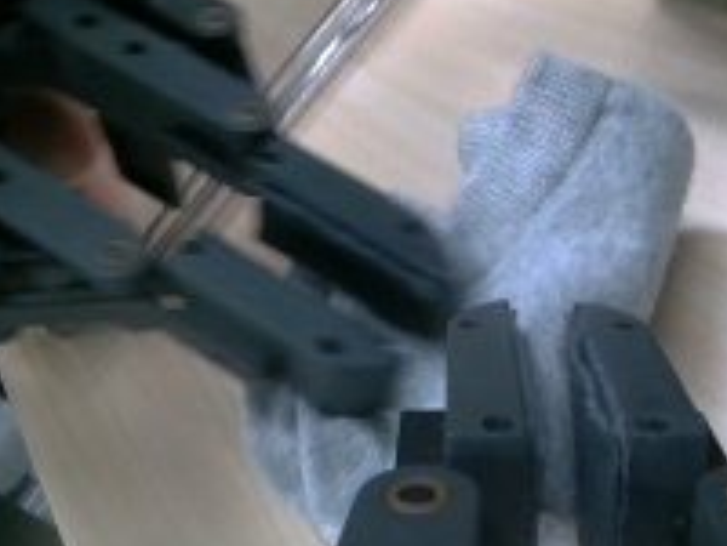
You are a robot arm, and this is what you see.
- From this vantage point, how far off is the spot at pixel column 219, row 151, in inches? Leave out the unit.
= 6.0
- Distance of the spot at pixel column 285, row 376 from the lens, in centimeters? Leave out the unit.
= 12.9
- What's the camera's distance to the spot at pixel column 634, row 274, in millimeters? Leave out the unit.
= 103
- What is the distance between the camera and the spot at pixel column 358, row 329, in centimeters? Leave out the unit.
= 12.5
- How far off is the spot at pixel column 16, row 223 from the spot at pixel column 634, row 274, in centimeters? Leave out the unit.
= 9.1
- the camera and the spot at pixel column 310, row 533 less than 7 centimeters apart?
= no
